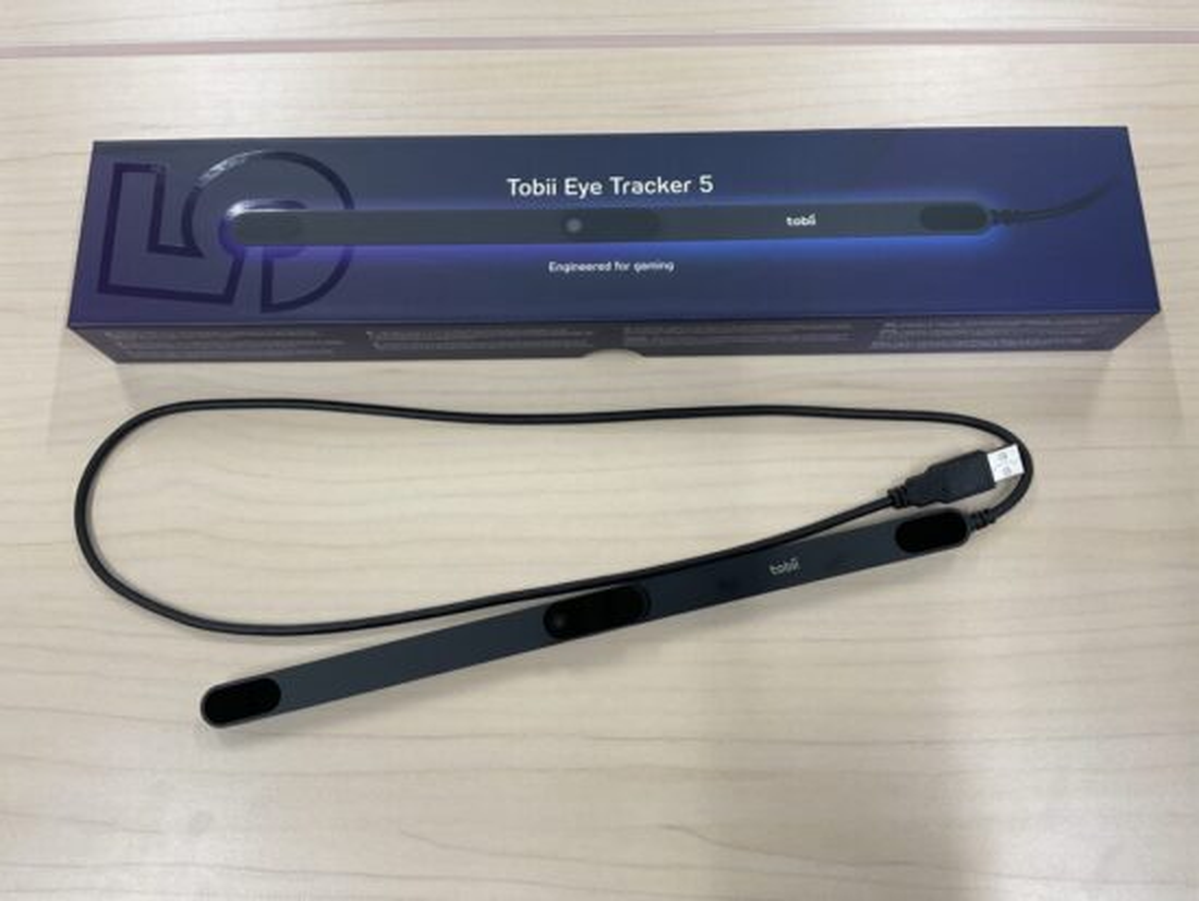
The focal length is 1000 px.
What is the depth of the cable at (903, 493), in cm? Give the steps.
Endpoints: (76, 499), (1025, 499)
Actual size ≈ 35.8 cm
Size in the image = 1025 - 76 = 949 px
Depth = focal length * actual size / size in the image = 1000 * 35.8 / 949 = 37.7 cm
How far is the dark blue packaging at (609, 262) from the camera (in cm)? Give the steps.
Endpoints: (74, 255), (1144, 235)
Actual size ≈ 41.9 cm
Size in the image = sqrt((1144 - 74)^2 + (255 - 235)^2) = 1070 px
Depth = focal length * actual size / size in the image = 1000 * 41.9 / 1070 = 39.2 cm
